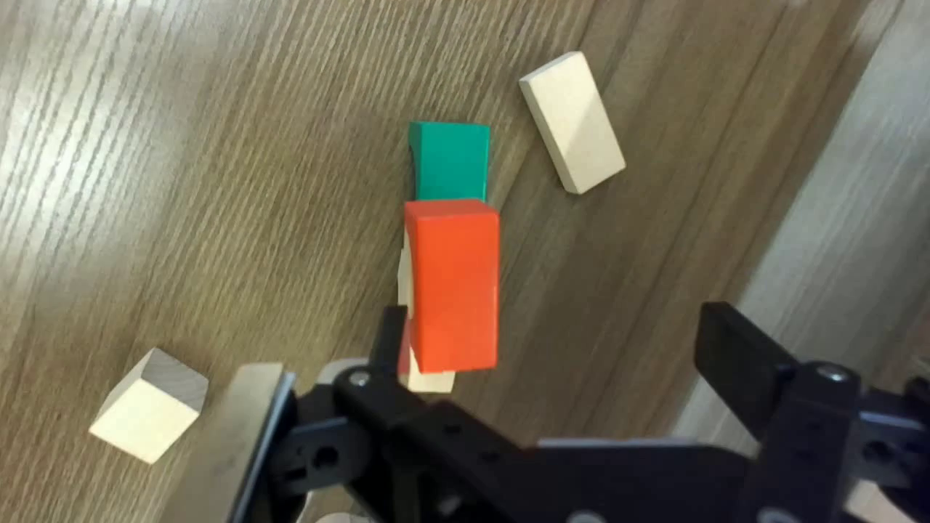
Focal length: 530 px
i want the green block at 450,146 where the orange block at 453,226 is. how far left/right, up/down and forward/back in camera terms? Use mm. 2mm to the right, 35mm down, 31mm back.
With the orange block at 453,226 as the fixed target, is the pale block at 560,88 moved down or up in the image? Down.
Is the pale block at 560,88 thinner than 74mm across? Yes.
